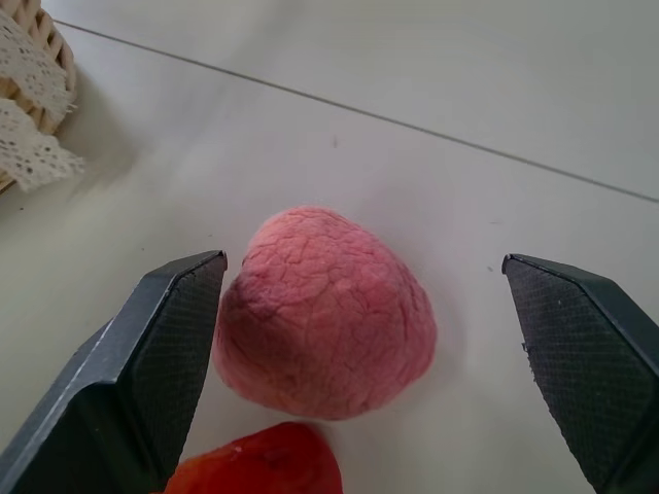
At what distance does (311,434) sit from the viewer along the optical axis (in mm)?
110

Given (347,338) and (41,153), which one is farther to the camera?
(41,153)

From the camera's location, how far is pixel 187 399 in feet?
0.24

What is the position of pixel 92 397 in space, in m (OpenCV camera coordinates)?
(-0.031, 0.020, 0.055)

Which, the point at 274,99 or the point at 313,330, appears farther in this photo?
the point at 274,99

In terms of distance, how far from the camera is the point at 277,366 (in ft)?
0.29

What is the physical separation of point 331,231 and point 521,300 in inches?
1.87

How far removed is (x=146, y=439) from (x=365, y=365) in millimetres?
48

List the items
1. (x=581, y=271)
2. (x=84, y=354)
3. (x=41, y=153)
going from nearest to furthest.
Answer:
(x=84, y=354) < (x=581, y=271) < (x=41, y=153)

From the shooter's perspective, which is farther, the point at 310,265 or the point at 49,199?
the point at 49,199

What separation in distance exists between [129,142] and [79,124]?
0.116 feet

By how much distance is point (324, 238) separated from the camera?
0.326ft

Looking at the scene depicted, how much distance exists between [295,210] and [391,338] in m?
0.04

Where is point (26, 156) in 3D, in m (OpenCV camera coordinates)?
(-0.131, -0.040, 0.177)

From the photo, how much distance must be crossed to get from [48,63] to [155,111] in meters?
0.05

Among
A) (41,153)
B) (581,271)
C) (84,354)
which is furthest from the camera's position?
(41,153)

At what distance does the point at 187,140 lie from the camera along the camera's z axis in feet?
0.68

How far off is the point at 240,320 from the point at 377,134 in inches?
5.48

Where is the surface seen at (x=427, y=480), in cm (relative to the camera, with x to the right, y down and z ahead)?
(2.8, 6.4, 11.0)

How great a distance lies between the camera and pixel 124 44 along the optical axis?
253 mm

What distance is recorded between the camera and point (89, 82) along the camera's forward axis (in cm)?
23.6

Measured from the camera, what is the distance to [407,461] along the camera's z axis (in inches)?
4.46

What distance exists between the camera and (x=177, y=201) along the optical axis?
0.616ft
